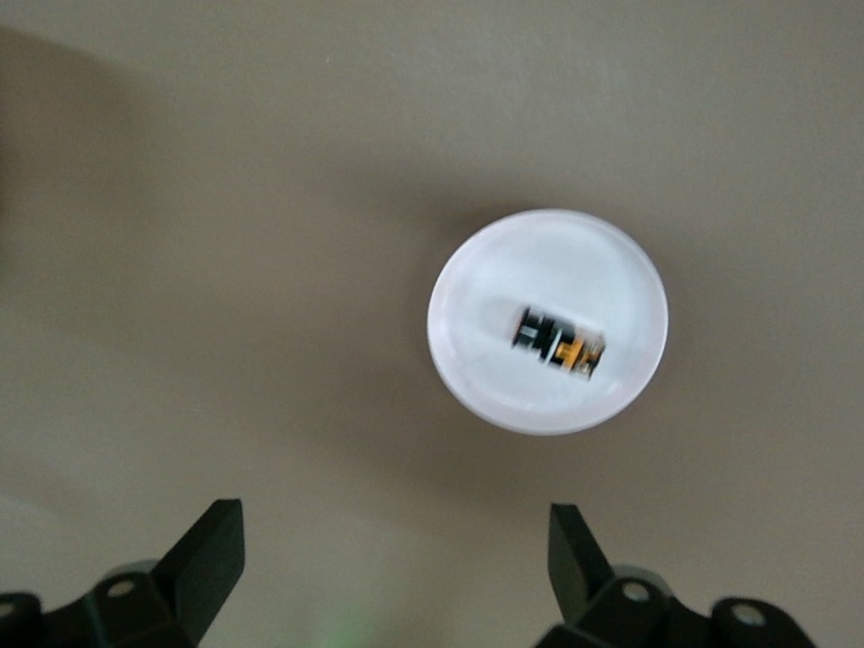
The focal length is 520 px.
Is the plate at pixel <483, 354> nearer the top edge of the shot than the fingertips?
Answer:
yes
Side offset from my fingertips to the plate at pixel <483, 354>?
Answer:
right: 0.054 metres
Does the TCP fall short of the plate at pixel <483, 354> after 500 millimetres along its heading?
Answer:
no
